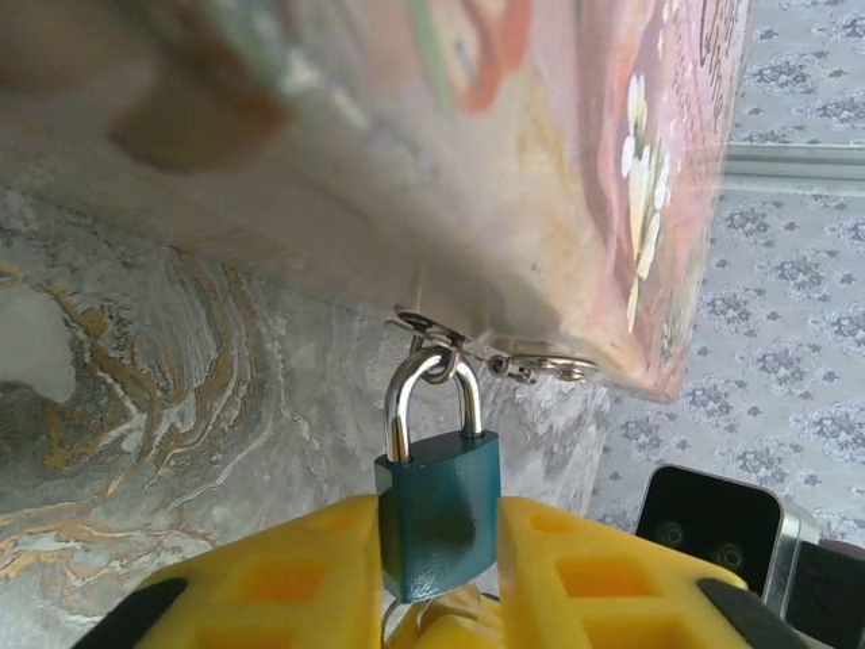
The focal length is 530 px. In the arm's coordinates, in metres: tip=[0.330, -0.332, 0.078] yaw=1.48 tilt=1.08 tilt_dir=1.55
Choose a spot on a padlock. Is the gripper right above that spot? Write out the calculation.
Padlock: at (430, 487)
Where the gripper would land: (446, 525)
Error right in the image ≈ -0.002 m
Error up in the image ≈ 0.009 m
Image right, in the arm's axes = (cos(yaw), sin(yaw)) = (cos(1.48), sin(1.48)) = (0.091, 0.996)
Image up, in the arm's axes = (-sin(yaw), cos(yaw)) = (-0.996, 0.091)
Move = error right × image right + error up × image up = -0.002 × (0.091, 0.996) + 0.009 × (-0.996, 0.091) = (-0.009, -0.001) m
Target = tip + move = (0.330, -0.332) + (-0.009, -0.001) = (0.321, -0.333) m
Length of the move = √((-0.009)² + (-0.001)²) = 0.009 m
Lined up (within 0.02 m)? 0.009 < 0.02, so yes
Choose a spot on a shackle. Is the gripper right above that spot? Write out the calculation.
Shackle: at (430, 399)
Where the gripper would land: (446, 525)
Error right in the image ≈ 0.098 m, after correcting for the viewing angle (in raw pixels, the point is left of the landing spot)
Error up in the image ≈ -0.040 m, after correcting for the viewing angle (in raw pixels, the point is above the landing spot)
Image right, in the arm's axes = (cos(yaw), sin(yaw)) = (cos(1.48), sin(1.48)) = (0.091, 0.996)
Image up, in the arm's axes = (-sin(yaw), cos(yaw)) = (-0.996, 0.091)
Move = error right × image right + error up × image up = 0.098 × (0.091, 0.996) + (-0.040) × (-0.996, 0.091) = (0.049, 0.094) m
Target = tip + move = (0.330, -0.332) + (0.049, 0.094) = (0.379, -0.238) m
Length of the move = √(0.049² + 0.094²) = 0.106 m
Lined up (within 0.02 m)? 0.106 ≥ 0.02, so no
